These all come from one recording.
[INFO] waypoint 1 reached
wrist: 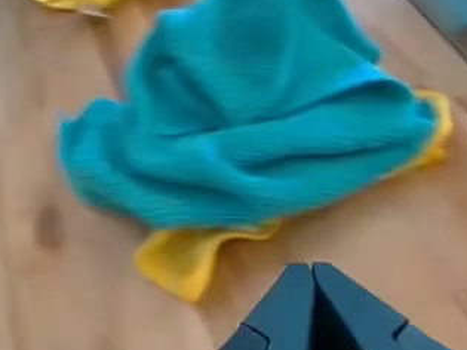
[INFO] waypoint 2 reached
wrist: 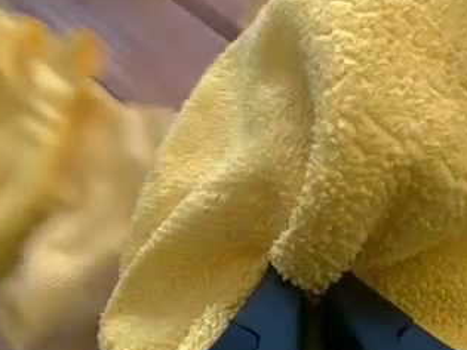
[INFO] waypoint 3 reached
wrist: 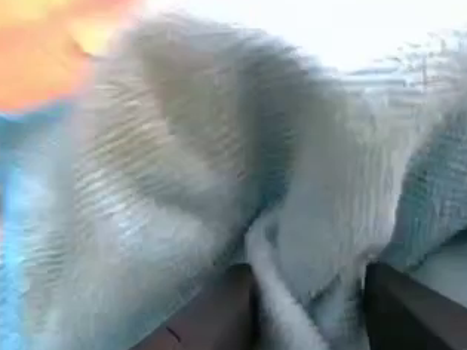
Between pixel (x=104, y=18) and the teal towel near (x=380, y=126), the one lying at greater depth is pixel (x=104, y=18).
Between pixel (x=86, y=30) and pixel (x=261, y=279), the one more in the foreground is pixel (x=261, y=279).
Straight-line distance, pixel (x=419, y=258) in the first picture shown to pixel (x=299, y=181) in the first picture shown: 6.8 centimetres.
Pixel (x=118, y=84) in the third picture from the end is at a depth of 36.0 centimetres.
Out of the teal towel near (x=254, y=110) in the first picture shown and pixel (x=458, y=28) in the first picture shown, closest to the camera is the teal towel near (x=254, y=110) in the first picture shown.
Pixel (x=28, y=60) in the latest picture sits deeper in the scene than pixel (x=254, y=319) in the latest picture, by 13.1 centimetres.
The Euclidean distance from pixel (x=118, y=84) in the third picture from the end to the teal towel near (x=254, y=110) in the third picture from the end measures 14.6 centimetres.
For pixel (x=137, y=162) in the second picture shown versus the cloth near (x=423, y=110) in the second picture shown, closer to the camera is the cloth near (x=423, y=110) in the second picture shown.
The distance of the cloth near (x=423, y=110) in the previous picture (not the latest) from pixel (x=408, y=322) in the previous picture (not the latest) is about 3.6 centimetres.
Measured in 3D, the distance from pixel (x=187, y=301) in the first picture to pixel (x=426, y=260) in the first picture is 11.9 centimetres.
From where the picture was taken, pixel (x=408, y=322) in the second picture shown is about 7.2 centimetres away.
